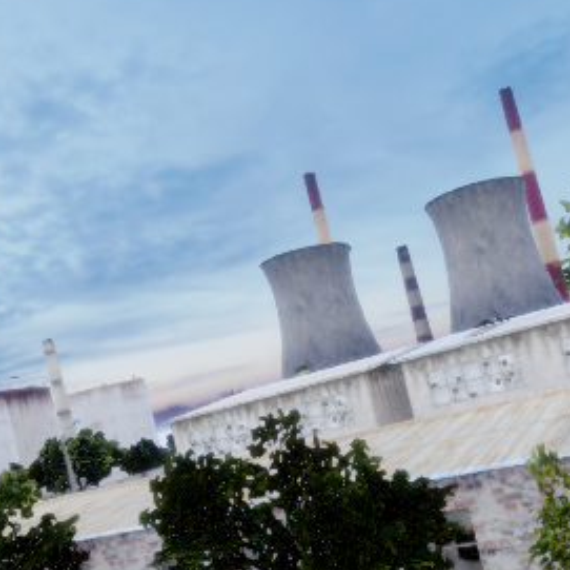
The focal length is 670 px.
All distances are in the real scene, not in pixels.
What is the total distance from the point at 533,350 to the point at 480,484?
75.0 ft

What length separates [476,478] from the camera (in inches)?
518

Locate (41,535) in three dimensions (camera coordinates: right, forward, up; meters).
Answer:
(-5.01, 15.15, -5.42)

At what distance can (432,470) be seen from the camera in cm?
1418

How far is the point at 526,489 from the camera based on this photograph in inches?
492

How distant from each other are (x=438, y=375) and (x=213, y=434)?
16182 mm

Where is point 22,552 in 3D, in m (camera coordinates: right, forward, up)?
(-5.50, 15.43, -5.87)

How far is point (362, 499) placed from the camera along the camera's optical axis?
938 cm

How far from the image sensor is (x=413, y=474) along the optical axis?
14392 millimetres

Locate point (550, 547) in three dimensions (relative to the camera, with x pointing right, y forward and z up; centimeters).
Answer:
(289, 674, -289)

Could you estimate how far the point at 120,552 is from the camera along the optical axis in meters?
19.3

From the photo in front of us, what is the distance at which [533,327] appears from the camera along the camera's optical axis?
34.0 meters

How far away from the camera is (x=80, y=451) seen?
7580cm

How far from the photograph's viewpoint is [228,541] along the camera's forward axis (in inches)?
373

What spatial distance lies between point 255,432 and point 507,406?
29.6ft
